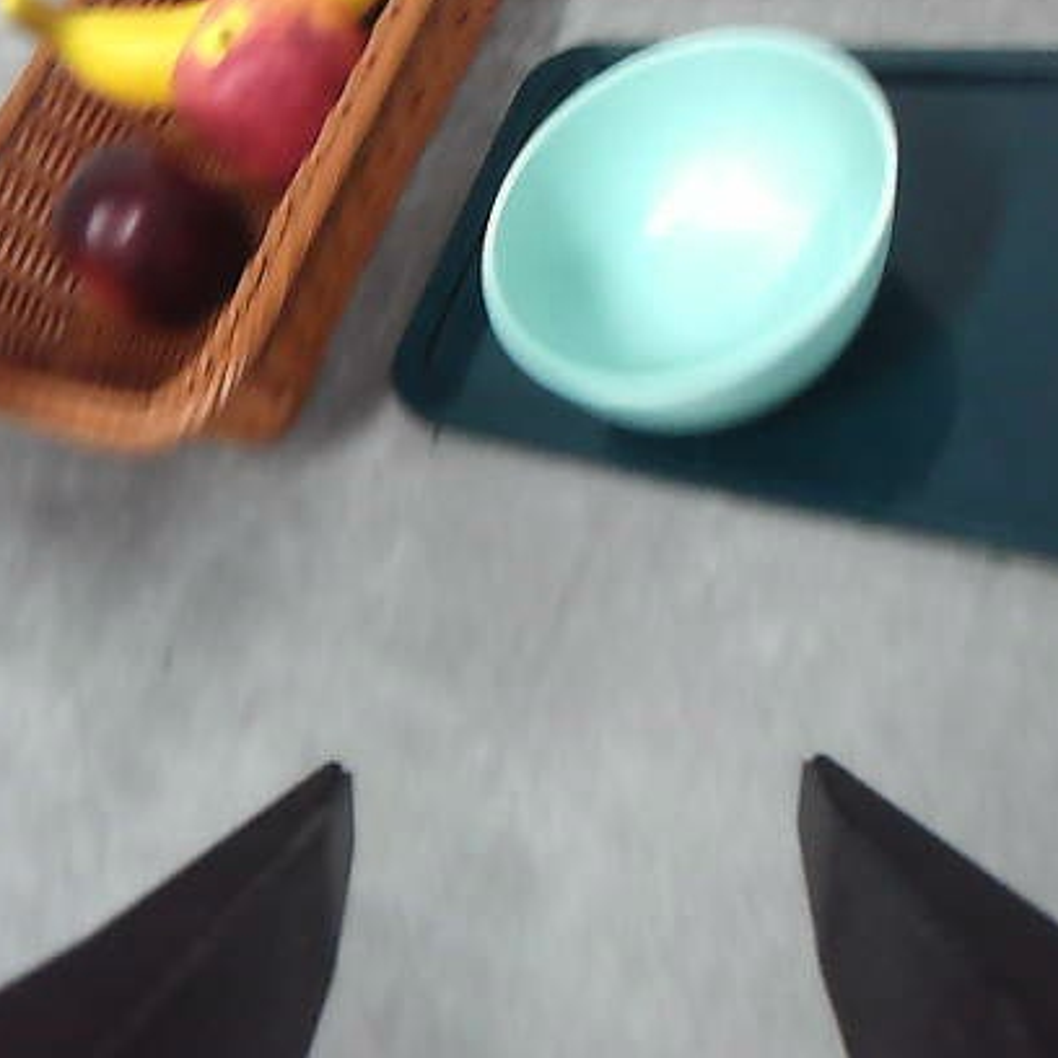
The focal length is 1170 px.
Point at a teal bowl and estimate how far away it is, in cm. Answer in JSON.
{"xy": [685, 250], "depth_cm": 38.2}
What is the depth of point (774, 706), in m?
0.32
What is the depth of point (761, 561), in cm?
34.0
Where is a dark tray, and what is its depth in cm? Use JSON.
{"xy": [1048, 385], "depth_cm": 32.3}
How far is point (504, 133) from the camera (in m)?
0.45
